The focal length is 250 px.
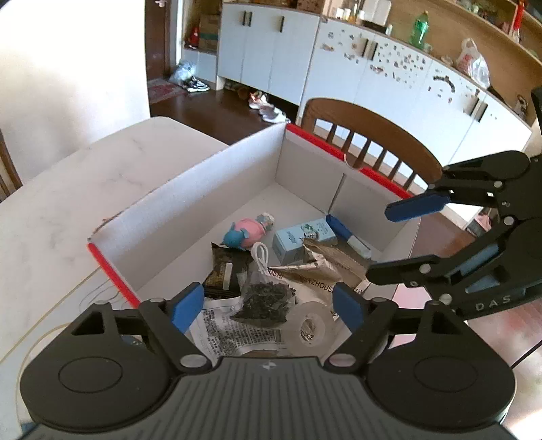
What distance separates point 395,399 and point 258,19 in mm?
2254

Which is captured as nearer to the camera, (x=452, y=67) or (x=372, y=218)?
(x=372, y=218)

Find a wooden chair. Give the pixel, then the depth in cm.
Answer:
(369, 135), 61.8 cm

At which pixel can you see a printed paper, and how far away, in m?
[230, 333], 0.215 m

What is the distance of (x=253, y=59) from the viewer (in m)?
1.826

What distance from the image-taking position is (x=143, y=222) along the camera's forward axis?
0.712 ft

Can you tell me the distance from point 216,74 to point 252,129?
34.12 inches

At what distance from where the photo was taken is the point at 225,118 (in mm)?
1973

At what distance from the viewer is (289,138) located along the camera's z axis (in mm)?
328

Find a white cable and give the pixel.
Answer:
(261, 254)

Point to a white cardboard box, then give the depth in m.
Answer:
[190,190], 0.249 m

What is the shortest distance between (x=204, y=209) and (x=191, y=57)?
2692 mm

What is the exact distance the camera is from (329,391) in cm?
4.8

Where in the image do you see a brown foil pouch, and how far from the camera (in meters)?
[318,267], 0.262 meters

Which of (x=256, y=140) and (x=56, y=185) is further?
(x=56, y=185)

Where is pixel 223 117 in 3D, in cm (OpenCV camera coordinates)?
(-37.7, -90.4, 197.9)

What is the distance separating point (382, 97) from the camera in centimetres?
142.2

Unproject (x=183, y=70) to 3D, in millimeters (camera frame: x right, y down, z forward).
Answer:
(-913, -1656, 2249)

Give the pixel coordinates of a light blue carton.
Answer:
(301,237)

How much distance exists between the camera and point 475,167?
0.159 m

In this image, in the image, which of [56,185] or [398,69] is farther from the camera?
[398,69]

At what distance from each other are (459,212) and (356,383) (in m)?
2.079

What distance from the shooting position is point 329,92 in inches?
64.82
